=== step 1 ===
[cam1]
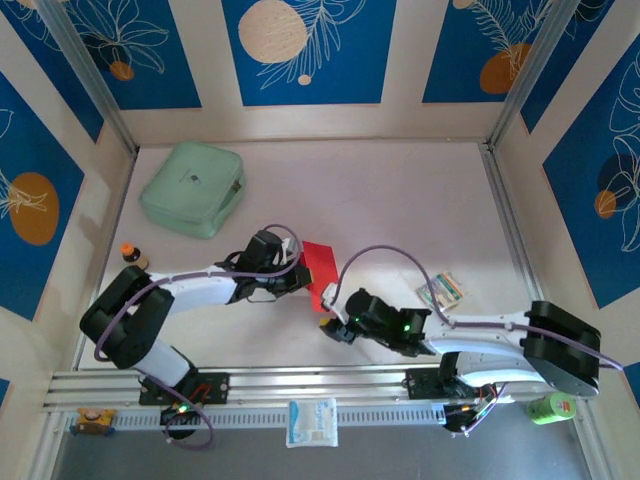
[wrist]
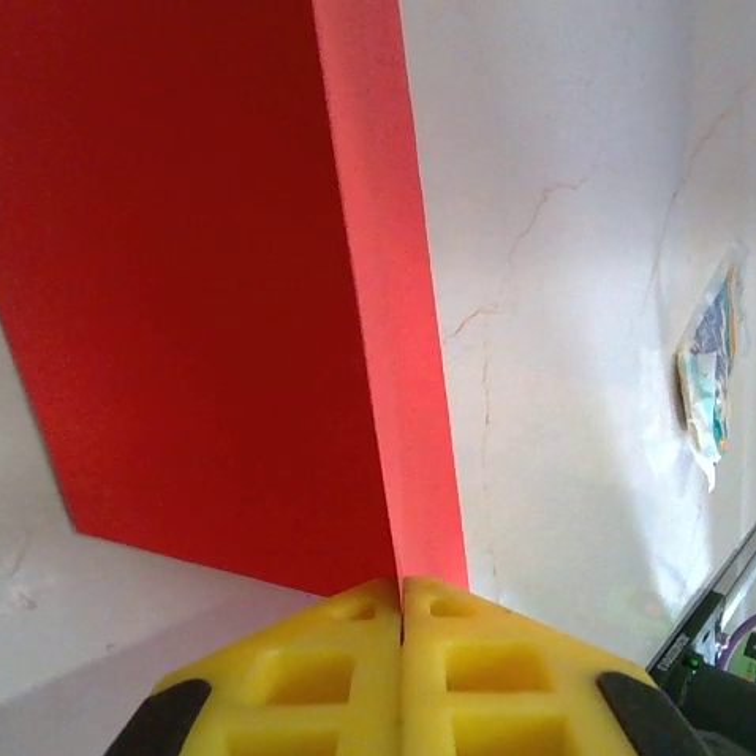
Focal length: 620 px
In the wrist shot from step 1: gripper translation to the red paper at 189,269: left 28 mm, up 50 mm, forward 8 mm
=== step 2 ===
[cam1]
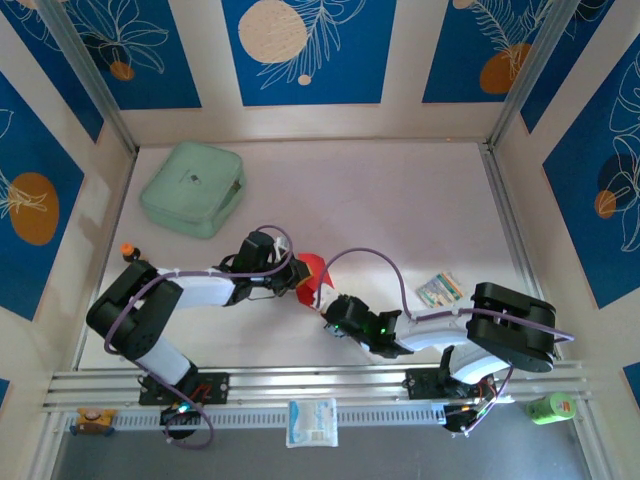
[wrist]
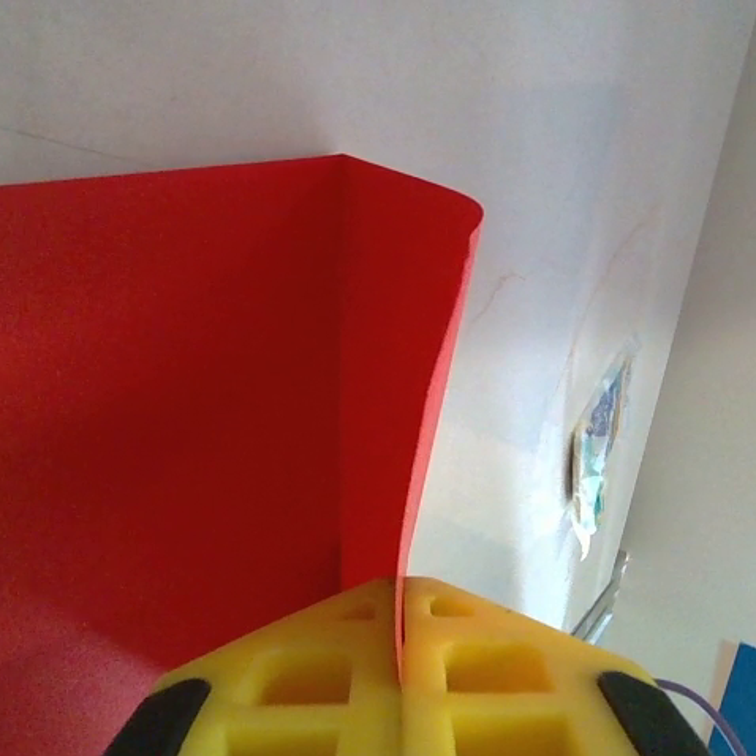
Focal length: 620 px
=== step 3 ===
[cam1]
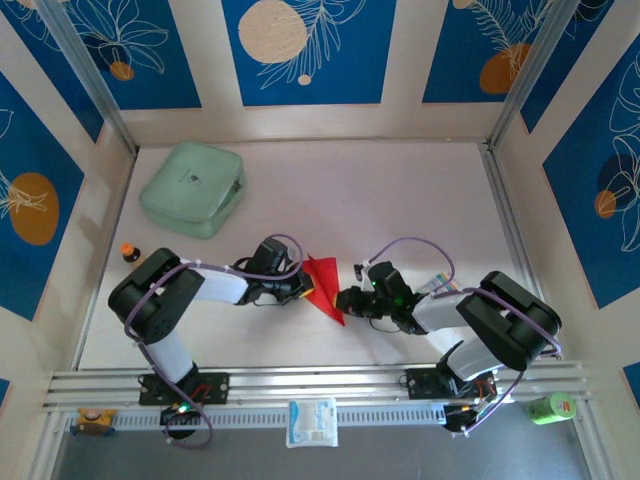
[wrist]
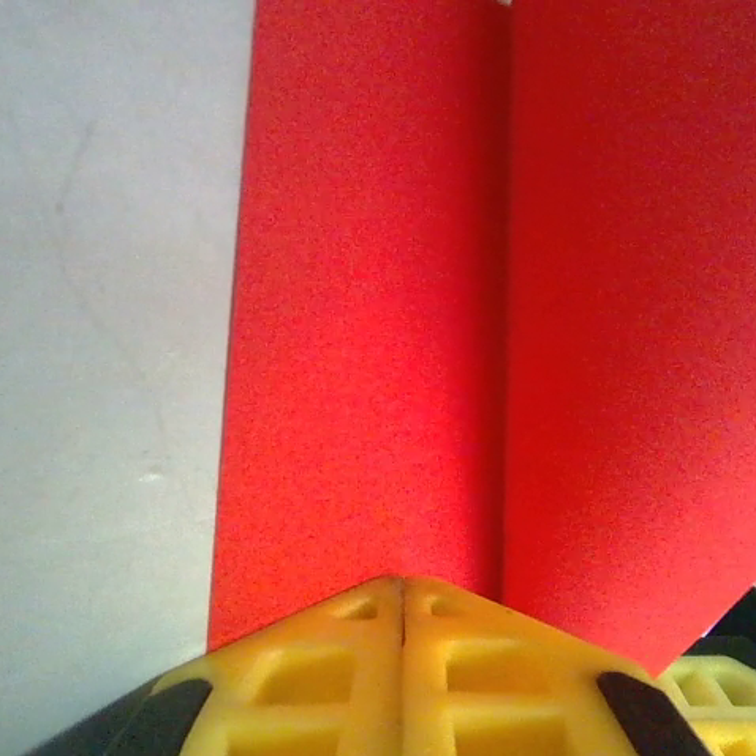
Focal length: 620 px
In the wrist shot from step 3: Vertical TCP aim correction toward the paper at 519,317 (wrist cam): up
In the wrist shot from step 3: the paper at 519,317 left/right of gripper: right
